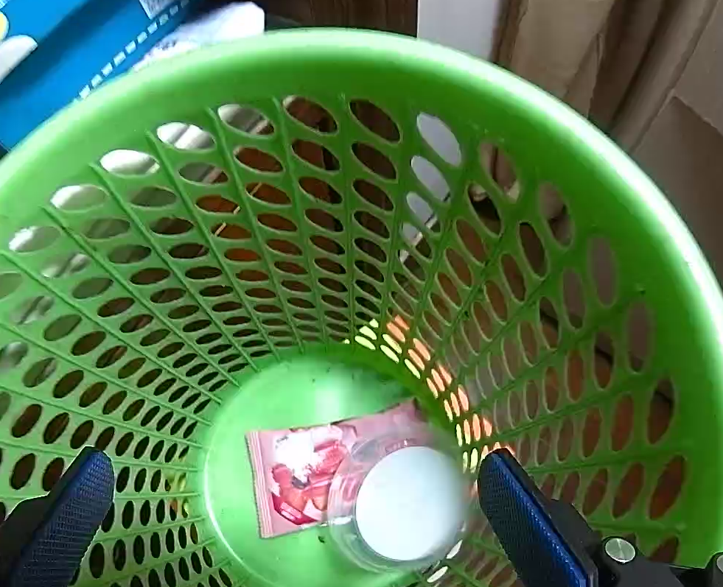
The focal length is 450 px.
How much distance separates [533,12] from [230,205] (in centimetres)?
44.3

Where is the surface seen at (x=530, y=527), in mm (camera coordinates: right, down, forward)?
(37, 48, 83)

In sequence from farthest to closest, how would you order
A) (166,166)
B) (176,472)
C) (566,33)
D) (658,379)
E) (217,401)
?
(566,33), (217,401), (176,472), (166,166), (658,379)

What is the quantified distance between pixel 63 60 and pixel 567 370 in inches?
10.59

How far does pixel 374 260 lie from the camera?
0.229 m

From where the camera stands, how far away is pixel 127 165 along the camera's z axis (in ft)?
0.500

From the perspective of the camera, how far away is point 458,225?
0.179 m

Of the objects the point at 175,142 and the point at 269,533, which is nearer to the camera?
the point at 175,142

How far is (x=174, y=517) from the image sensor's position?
24.8cm

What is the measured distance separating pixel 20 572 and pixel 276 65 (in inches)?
6.11

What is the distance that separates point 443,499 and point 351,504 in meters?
0.063

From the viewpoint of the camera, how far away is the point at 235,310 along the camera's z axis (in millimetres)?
257

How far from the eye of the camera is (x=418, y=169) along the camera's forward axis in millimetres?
175

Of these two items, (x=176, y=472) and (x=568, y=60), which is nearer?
(x=176, y=472)

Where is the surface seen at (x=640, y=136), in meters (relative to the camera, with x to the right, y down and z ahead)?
(0.289, -0.162, 0.381)

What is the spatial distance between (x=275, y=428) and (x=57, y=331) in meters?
0.181

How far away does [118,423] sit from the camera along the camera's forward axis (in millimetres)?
210

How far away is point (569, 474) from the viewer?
160 mm

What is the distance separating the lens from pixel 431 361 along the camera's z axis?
27.6 centimetres

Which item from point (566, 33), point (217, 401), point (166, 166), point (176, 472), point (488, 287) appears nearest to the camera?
point (166, 166)

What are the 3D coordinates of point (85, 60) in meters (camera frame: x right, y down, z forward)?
(-0.137, -0.126, 0.182)

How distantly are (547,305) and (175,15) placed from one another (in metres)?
0.251

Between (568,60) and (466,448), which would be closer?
(466,448)
